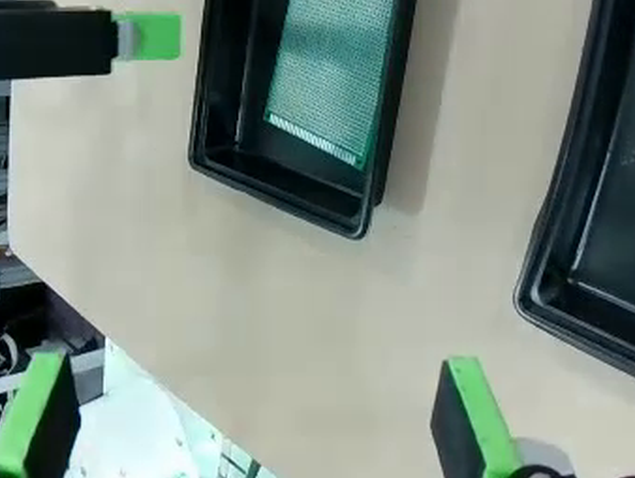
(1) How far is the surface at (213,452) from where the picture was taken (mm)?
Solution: approx. 711mm
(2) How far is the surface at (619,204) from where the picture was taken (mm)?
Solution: approx. 263mm
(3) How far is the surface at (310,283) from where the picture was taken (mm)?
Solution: approx. 394mm
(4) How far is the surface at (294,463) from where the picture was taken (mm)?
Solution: approx. 427mm
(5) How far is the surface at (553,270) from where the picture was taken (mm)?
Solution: approx. 269mm
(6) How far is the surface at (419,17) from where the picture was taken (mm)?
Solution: approx. 316mm
